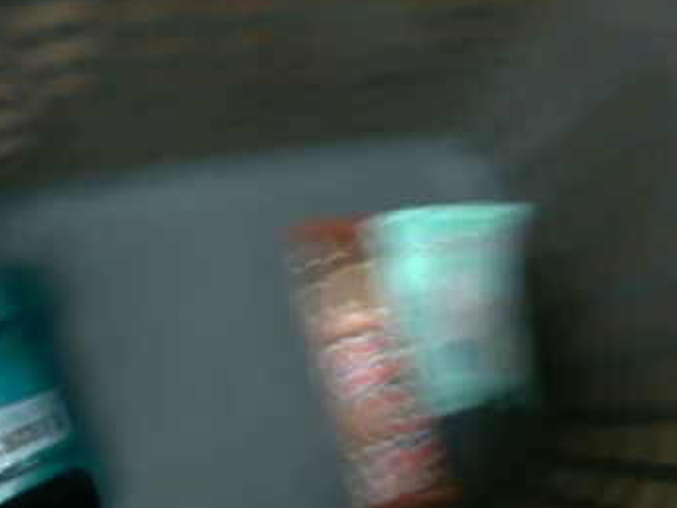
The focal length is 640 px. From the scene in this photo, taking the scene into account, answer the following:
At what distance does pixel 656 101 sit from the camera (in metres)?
0.27

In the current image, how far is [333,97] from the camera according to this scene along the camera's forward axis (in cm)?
35.3

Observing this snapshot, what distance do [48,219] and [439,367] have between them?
231mm

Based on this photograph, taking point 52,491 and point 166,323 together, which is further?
point 166,323

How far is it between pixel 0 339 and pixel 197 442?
107 mm

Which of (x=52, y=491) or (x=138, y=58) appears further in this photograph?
(x=138, y=58)

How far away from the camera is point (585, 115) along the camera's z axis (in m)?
0.32

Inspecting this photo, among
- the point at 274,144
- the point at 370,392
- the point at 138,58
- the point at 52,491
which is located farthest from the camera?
the point at 274,144

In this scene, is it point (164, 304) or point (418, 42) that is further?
point (164, 304)

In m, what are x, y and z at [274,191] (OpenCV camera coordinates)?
(-0.037, -0.037, 0.392)

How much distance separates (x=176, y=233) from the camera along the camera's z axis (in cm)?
37.4

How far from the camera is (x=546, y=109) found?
34.5 centimetres

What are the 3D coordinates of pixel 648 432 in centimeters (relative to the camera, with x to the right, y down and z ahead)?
(15.6, 9.0, 30.3)

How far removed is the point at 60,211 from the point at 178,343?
9.6 cm

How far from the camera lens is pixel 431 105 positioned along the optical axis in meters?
0.39

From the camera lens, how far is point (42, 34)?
26.1 cm

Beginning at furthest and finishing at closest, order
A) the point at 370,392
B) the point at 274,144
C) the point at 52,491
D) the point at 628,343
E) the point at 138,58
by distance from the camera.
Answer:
the point at 274,144 → the point at 370,392 → the point at 628,343 → the point at 138,58 → the point at 52,491

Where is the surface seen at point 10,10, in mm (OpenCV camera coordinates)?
(-117, -87, 246)

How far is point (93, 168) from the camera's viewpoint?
0.36m

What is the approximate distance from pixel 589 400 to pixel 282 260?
0.641 ft

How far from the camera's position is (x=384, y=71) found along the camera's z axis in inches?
13.42

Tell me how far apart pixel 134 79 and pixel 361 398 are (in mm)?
196

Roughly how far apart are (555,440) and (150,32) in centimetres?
30.6
